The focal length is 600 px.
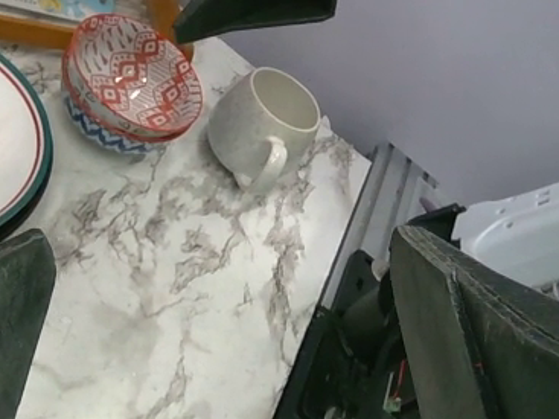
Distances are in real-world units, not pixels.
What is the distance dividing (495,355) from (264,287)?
432 millimetres

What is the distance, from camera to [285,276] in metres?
0.542

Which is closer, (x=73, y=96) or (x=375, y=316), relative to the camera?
(x=73, y=96)

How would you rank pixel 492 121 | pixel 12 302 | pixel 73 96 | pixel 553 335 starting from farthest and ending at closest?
pixel 492 121 > pixel 73 96 > pixel 12 302 > pixel 553 335

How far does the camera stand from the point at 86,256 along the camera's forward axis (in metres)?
0.435

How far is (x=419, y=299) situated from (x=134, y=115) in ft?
1.366

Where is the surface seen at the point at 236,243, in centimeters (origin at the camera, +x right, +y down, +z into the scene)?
(-3.8, 2.9, 53.0)

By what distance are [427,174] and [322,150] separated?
0.170 metres

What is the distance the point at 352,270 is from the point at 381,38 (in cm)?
27.8

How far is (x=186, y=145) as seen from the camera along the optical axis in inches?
22.06

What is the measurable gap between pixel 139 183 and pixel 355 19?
33.8 centimetres

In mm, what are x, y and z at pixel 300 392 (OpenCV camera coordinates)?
(16, 141, 476)

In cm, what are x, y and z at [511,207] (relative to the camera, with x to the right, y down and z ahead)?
(16.0, -0.2, 42.2)

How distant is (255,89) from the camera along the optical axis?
1.825 ft

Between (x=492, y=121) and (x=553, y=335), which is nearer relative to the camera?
(x=553, y=335)

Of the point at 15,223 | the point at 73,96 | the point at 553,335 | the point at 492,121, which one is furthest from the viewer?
the point at 492,121

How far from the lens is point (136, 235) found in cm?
47.2

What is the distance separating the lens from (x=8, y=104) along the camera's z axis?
1.386ft

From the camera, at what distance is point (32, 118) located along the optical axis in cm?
42.0

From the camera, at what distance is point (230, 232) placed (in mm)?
533

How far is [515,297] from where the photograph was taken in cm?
9.8

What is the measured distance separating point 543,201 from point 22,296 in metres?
0.362

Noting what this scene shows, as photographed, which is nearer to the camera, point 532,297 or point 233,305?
point 532,297
